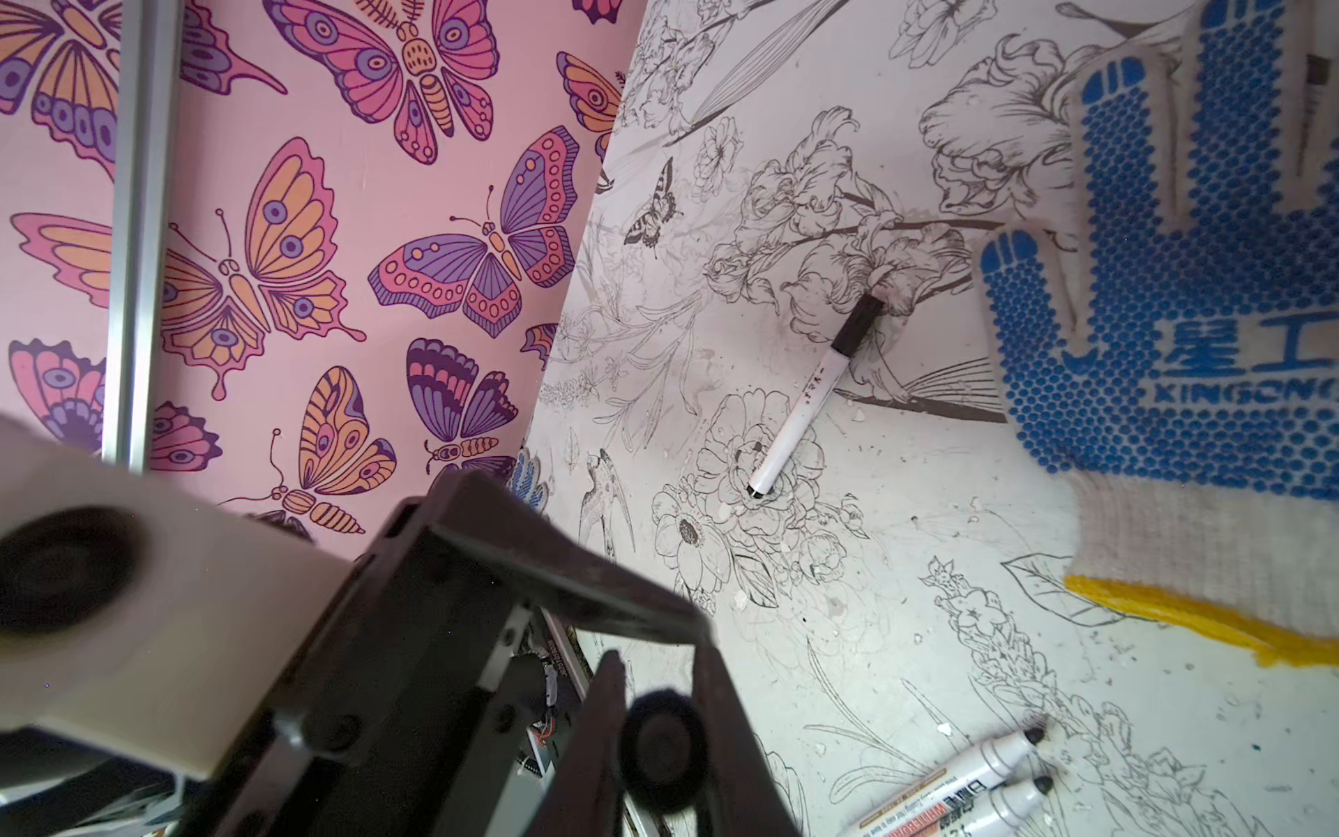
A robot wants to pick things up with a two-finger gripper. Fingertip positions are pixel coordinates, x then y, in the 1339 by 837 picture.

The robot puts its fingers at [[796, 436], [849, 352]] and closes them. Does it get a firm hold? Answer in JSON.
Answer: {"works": false, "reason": "too_narrow"}

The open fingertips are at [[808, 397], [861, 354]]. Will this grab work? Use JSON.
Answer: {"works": false, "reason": "too_narrow"}

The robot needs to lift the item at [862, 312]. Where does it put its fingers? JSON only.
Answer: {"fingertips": [[798, 390], [837, 419]]}

